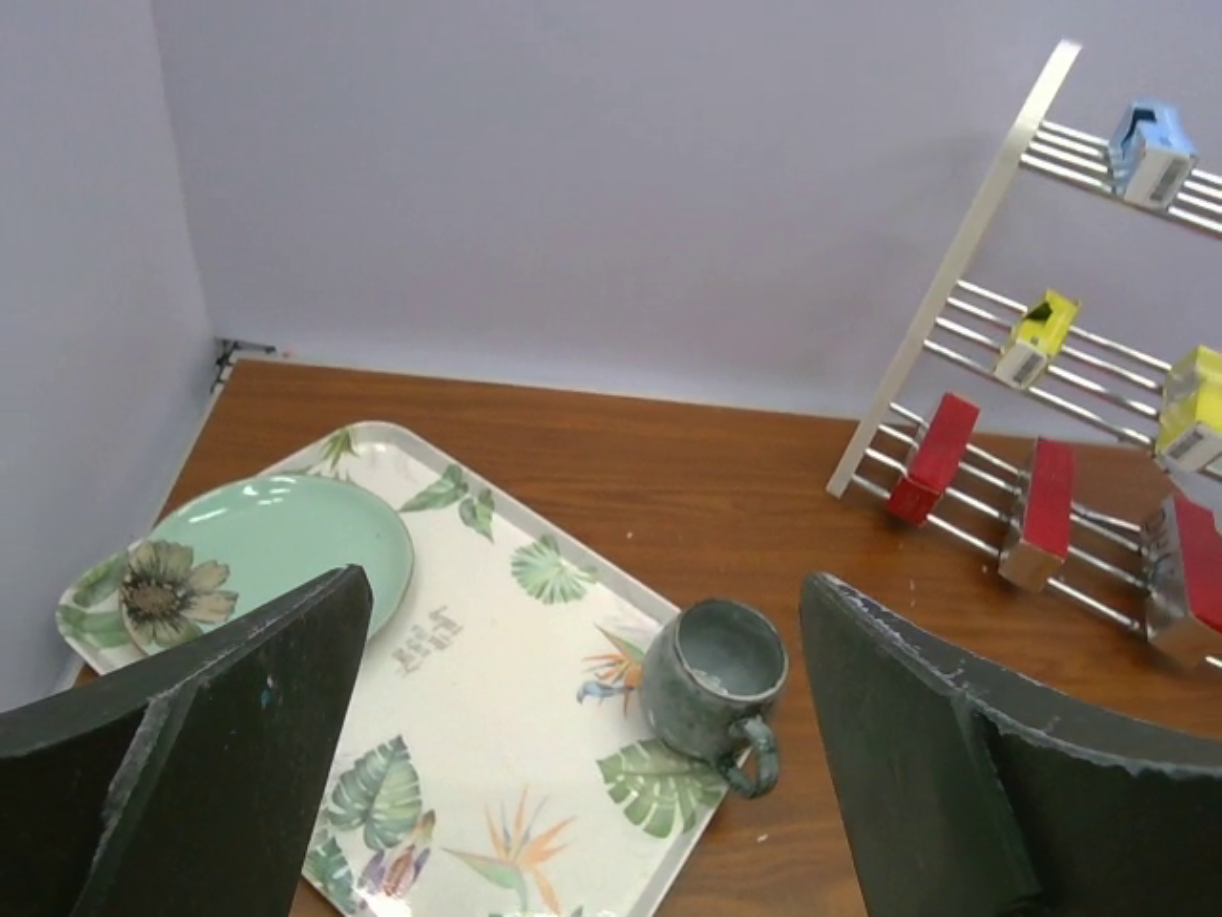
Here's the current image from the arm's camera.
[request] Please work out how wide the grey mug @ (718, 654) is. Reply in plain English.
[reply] The estimated width of the grey mug @ (718, 654) is 3.6 inches.
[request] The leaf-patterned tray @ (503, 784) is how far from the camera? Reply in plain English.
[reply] Along the camera's viewing axis, the leaf-patterned tray @ (503, 784) is 19.0 inches out.
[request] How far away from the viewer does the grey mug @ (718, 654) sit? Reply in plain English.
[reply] The camera is separated from the grey mug @ (718, 654) by 21.8 inches.
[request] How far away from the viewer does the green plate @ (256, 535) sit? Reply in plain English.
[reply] From the viewpoint of this photo, the green plate @ (256, 535) is 22.8 inches away.
